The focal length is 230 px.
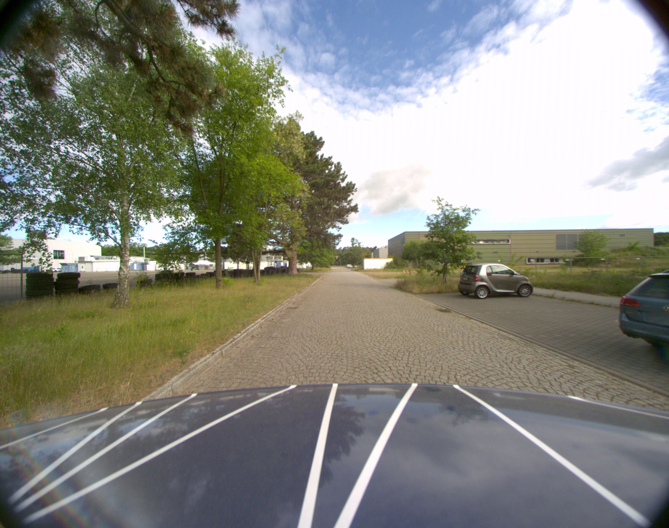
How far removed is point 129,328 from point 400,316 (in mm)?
7052

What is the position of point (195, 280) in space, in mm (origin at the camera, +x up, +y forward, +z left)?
(-860, 14312, 8555)

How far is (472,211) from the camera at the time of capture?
13.0m

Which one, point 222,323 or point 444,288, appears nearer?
point 222,323

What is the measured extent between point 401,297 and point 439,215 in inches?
239

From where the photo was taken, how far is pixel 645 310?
3885 millimetres

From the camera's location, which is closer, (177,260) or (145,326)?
(145,326)

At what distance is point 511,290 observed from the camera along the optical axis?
10.2 m

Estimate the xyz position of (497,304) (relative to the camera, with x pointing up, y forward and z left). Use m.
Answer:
(-1.55, 9.55, -6.59)

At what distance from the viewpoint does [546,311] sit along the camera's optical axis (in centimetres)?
808

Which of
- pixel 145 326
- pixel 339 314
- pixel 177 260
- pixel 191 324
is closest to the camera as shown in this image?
pixel 191 324

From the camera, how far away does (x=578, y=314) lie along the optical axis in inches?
297

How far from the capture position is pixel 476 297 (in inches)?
404

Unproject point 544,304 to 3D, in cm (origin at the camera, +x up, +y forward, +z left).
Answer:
(-149, 938, -832)

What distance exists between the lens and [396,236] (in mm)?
75958

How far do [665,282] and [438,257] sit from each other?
944 cm

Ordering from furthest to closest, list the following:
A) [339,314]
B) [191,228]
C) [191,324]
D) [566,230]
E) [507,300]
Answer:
[566,230] > [191,228] > [507,300] > [339,314] > [191,324]

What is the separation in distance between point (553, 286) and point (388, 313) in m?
10.8

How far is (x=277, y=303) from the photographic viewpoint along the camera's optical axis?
934cm

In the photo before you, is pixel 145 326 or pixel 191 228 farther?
pixel 191 228

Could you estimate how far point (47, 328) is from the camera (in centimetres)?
526

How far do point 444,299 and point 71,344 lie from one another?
12.1 meters

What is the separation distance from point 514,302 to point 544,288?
4715 mm
